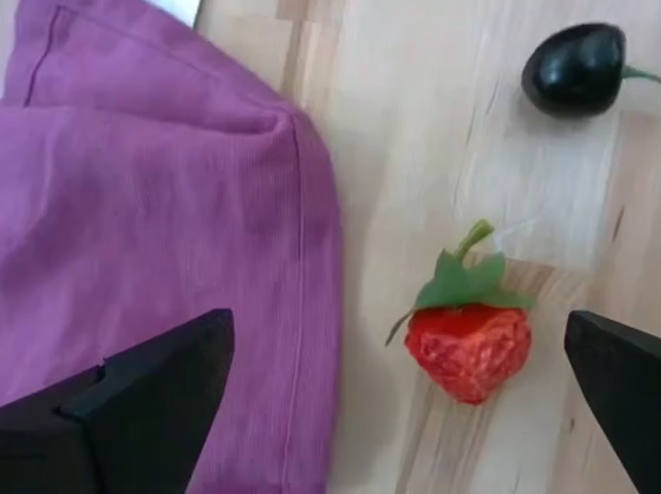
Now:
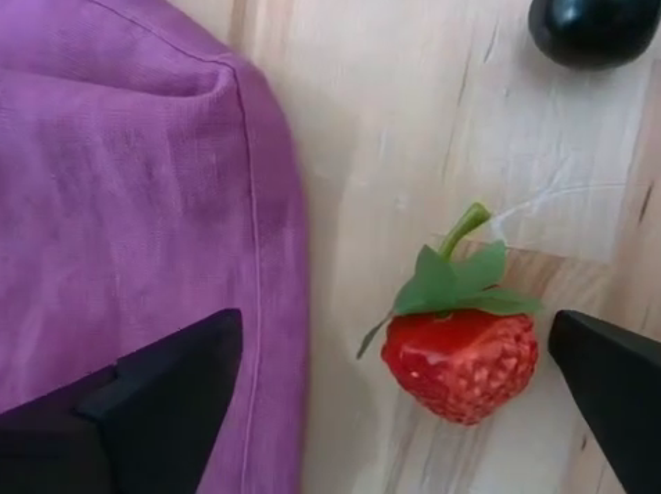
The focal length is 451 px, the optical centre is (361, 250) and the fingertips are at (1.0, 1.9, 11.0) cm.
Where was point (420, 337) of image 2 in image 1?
[437, 325]
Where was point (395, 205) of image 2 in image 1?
[414, 226]
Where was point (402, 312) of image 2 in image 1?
[422, 306]
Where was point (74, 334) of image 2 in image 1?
[145, 325]
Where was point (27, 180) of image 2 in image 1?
[122, 199]
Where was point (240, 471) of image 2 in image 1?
[283, 444]
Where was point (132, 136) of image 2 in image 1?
[210, 165]
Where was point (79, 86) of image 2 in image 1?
[168, 125]
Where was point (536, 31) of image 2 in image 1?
[528, 88]
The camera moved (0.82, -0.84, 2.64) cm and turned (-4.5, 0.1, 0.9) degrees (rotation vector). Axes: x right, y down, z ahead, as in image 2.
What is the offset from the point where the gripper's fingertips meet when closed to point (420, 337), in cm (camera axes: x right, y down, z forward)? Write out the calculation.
Same point in image 1: (437, 325)
Lens distortion: small
With the camera's turn undone = (437, 325) rotated by (4.5, -0.1, -0.9) degrees = (436, 288)
Parallax in y = 288 - 337 = -49 px
Pixels from centre = 288 - 250 = 38 px
Depth = (focal length · move down - pixels from centre · move ahead) / parallax = (451 · (-0.84) - 38 · 2.64) / (-49) = (-378.84 - 100.32) / (-49) = -479.16 / (-49) = 9.8 cm
Right of the camera = (x - centre x) · depth / focal length = (420 - 361) · 9.8 / 451 = 1.3 cm
Down from the camera = (y - centre y) · depth / focal length = (337 - 250) · 9.8 / 451 = 1.9 cm
Offset = (right, down, depth) - fingertips = (1.3, 1.9, 9.8) - (1.0, 1.9, 11.0) = (0.3, 0.0, -1.2) cm
If I closed now, would that point be between the fingertips? yes
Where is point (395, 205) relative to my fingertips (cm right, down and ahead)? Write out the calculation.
Same point in image 1: (414, 226)
Lens distortion: small
With the camera's turn undone = (414, 226) rotated by (4.5, -0.1, -0.9) degrees = (413, 189)
Parallax in x = 413 - 395 = 18 px
Pixels from centre = 413 - 361 = 52 px
Depth = (focal length · move right - pixels from centre · move ahead) / parallax = (451 · 0.82 - 52 · 2.64) / 18 = (369.82 - 137.28) / 18 = 232.54 / 18 = 12.9 cm
Right of the camera = (x - centre x) · depth / focal length = (395 - 361) · 12.9 / 451 = 1.0 cm
Down from the camera = (y - centre y) · depth / focal length = (205 - 250) · 12.9 / 451 = -1.3 cm
Offset = (right, down, depth) - fingertips = (1.0, -1.3, 12.9) - (1.0, 1.9, 11.0) = (0.0, -3.2, 1.9) cm
If I closed now, would that point be between the fingertips? no
